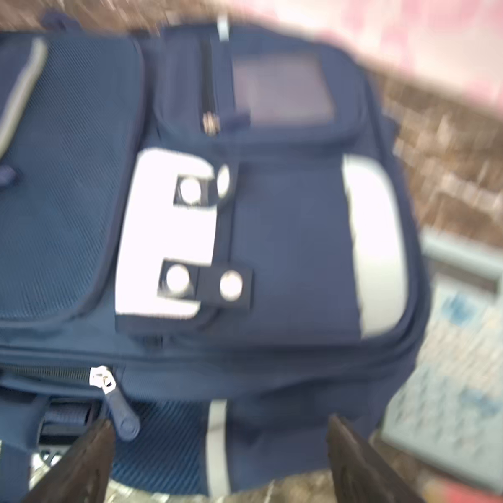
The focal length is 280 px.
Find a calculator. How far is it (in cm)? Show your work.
Pixel: (447, 414)
Endpoints: (442, 469), (488, 248)
Span in the image = √((488 - 442)² + (469 - 248)²) = 226 px
True span ≈ 17.0 cm
Distance from the camera = focal length · true span / span in the image = 280 · 17.0 / 226 = 21.1 cm
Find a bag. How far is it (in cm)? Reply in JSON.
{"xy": [117, 222], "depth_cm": 18.6}
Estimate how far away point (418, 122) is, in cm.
31.1
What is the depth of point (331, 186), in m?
0.203
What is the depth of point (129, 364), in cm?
17.4
